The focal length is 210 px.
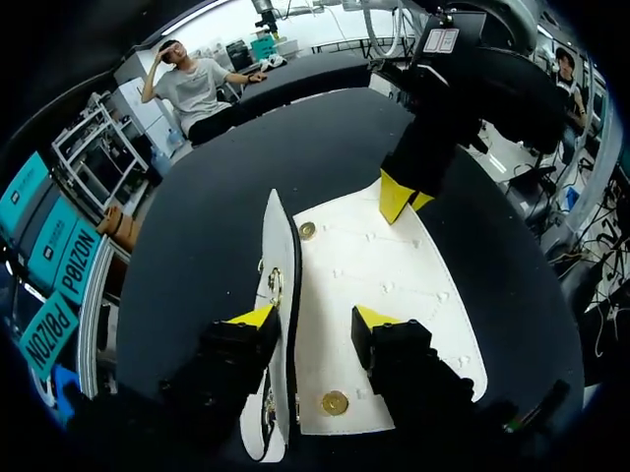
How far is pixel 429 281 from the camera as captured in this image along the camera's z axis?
13.1 cm

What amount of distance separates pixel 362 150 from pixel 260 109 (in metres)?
0.790

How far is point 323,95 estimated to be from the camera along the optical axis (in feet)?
1.680

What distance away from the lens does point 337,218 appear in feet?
0.612

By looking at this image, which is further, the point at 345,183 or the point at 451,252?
the point at 345,183

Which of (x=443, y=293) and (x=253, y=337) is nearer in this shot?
(x=253, y=337)

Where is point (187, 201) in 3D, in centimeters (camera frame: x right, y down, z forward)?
(-26.7, -6.9, 37.6)

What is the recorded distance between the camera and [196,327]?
205mm

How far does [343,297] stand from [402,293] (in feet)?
0.143

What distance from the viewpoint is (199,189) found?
38.6 cm

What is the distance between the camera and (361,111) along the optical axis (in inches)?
15.40

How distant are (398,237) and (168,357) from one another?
1.000ft

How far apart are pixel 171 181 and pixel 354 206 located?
54.6 cm

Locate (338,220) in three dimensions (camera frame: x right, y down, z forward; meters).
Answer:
(0.021, -0.012, 0.185)

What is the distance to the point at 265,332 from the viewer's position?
0.089 meters

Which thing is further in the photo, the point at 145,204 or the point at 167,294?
the point at 145,204

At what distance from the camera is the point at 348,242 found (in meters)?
0.171

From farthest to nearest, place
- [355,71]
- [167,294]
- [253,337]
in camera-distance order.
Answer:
[355,71] > [167,294] > [253,337]

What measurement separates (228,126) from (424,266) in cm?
148.6

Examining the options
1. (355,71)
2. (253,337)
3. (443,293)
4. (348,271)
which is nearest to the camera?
(253,337)

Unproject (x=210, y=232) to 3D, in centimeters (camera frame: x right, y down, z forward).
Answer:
(-16.0, -0.2, 29.2)

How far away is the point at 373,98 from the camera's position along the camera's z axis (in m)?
0.426

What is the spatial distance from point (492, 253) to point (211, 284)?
1.085 feet
